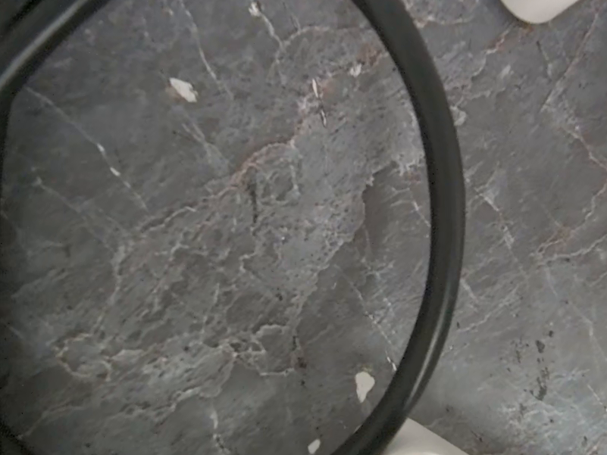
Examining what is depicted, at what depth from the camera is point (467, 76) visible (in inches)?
4.55

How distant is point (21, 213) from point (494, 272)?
9.9 cm

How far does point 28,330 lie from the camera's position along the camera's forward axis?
10.4cm

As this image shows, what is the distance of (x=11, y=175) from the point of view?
4.11 inches

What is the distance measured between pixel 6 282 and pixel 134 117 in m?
0.04

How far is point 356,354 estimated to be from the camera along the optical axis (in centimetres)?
11.1

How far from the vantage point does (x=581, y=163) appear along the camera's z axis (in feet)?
0.39

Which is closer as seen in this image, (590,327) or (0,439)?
(0,439)

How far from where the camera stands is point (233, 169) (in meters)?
0.11

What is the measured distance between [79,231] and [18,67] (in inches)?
1.12

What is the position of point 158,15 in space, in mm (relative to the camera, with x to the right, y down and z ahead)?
(-28, -39, 108)

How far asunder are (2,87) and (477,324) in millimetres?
103

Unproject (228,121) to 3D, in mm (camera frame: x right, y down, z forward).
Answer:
(-14, -20, 109)

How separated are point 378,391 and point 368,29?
7.5 centimetres

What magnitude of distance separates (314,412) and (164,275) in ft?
0.14

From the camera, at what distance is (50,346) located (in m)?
0.10

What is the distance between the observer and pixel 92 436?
0.344 feet

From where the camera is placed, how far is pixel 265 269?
10.9cm

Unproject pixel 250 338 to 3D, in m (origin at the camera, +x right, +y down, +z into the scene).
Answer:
(-0.010, 0.022, 0.109)
